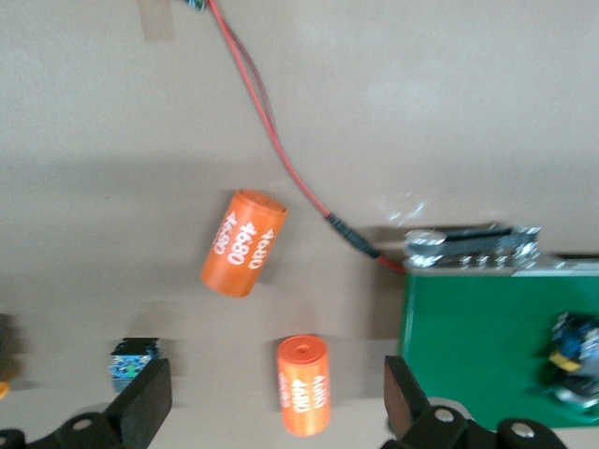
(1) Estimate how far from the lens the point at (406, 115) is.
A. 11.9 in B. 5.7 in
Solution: A
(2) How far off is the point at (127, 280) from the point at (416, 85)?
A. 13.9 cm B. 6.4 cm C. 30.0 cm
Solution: C
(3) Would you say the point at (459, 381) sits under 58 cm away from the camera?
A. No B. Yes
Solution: B
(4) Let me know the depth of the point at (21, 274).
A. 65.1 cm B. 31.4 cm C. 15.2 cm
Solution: B
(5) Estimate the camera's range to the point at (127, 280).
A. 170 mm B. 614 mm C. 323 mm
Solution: C
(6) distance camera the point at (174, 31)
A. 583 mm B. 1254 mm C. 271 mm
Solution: C
